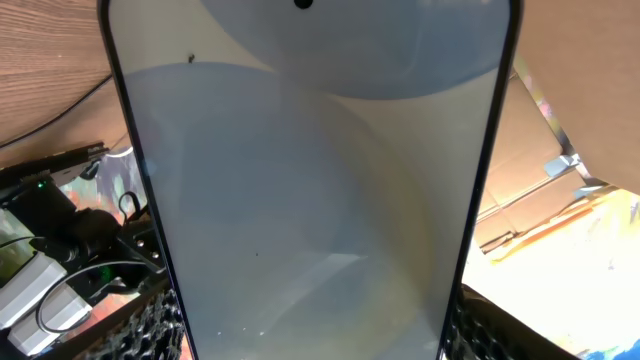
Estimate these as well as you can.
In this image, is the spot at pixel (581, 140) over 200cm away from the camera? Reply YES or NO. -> NO
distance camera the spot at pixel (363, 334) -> 8.9cm
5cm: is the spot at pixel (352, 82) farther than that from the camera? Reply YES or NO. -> YES
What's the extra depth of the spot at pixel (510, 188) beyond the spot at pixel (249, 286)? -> 82.8cm
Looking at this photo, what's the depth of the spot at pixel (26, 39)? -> 27.9cm
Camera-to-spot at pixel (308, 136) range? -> 6.7cm
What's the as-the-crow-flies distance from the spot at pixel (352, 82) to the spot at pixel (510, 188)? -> 100.1cm
